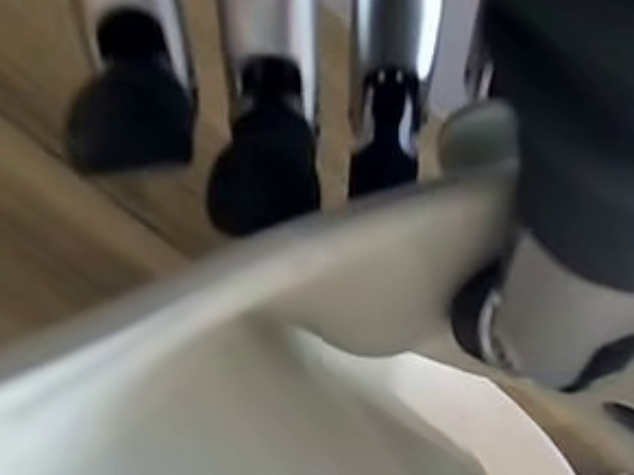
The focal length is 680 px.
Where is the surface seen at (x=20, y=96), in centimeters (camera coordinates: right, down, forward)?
(-8.3, -3.8, 20.7)

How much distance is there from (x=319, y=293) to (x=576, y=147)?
0.191ft

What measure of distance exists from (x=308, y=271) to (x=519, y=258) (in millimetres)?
38

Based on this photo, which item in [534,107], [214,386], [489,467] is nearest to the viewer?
[534,107]

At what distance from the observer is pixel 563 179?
2.76 inches

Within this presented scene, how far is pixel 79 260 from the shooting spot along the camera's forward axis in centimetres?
19.8

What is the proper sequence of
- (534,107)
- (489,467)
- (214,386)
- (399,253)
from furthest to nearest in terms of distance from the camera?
(489,467) > (214,386) > (399,253) > (534,107)

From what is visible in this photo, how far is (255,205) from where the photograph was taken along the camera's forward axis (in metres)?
0.13

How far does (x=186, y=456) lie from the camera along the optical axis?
0.13 meters

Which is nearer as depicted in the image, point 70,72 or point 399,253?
point 399,253

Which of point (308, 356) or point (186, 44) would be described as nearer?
point (186, 44)

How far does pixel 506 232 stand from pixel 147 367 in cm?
7.6

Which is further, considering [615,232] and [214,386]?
[214,386]

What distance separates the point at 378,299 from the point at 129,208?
0.390 ft

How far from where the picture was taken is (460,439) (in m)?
0.20

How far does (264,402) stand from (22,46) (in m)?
0.13

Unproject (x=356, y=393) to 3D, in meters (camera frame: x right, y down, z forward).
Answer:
(0.009, 0.038, 0.161)

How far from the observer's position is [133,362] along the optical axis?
5.22 inches

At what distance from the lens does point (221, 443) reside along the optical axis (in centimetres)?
13.8

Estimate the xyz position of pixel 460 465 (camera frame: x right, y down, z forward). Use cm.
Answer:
(3.6, 5.7, 16.3)

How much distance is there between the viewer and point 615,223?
69 mm

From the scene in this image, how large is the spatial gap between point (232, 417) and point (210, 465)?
0.038ft

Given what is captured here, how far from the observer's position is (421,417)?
0.18 meters
